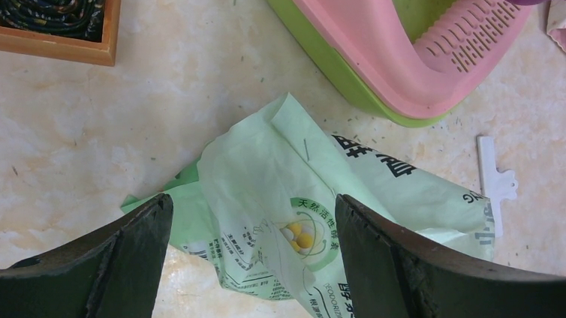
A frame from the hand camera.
**Question:** How far is the litter box near x=405, y=40 laterally from where the fingertips are?
**Answer:** 132 mm right

**Question:** How far does the arm still need to advance before the fingertips are even with the litter box near x=405, y=40?
**Answer:** 178 mm

